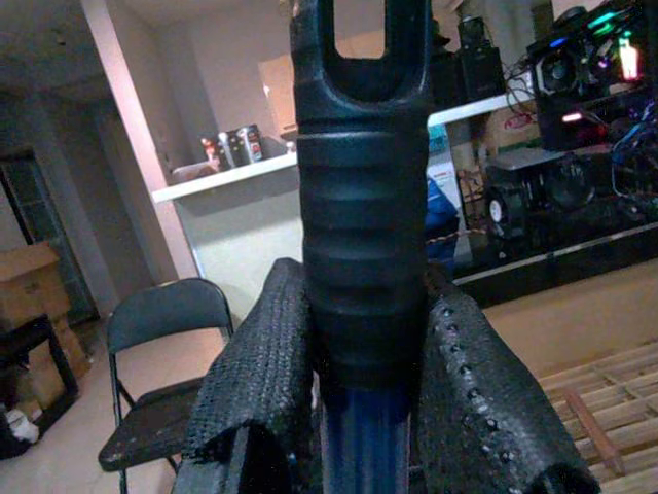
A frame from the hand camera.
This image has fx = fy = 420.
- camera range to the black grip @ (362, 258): 71 mm.
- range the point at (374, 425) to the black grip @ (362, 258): 38 mm.
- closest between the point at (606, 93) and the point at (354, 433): The point at (354, 433).
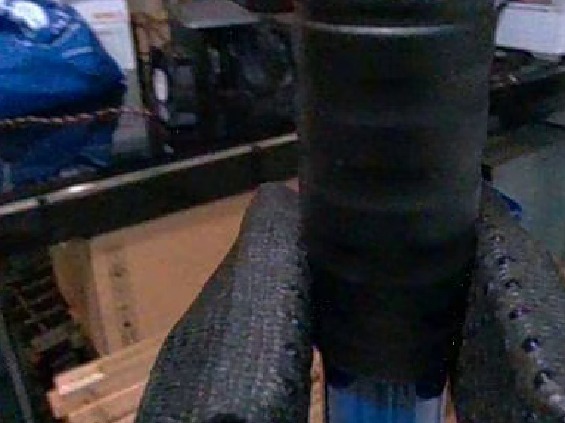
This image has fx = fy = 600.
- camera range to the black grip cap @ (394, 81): 62 mm.
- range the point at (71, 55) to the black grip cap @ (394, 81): 1096 mm.
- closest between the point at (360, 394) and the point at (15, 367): The point at (360, 394).
